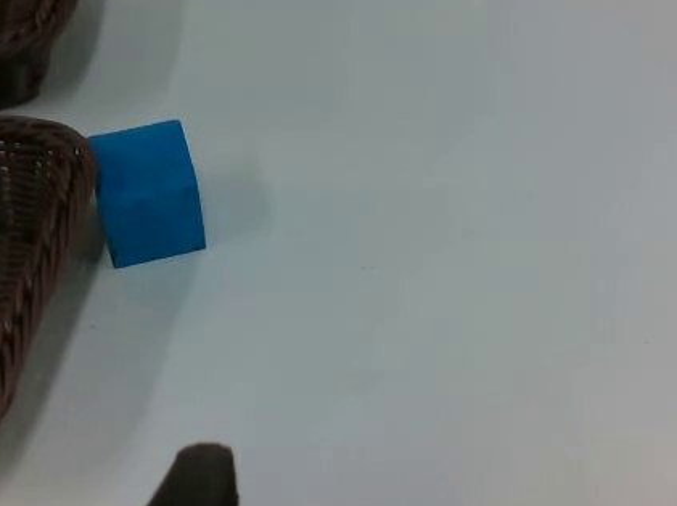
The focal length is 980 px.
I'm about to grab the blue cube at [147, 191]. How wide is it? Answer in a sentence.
The span of the blue cube at [147, 191] from edge to edge is 1.9 inches.
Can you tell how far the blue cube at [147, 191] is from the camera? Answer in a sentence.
The blue cube at [147, 191] is at a depth of 18.5 inches.
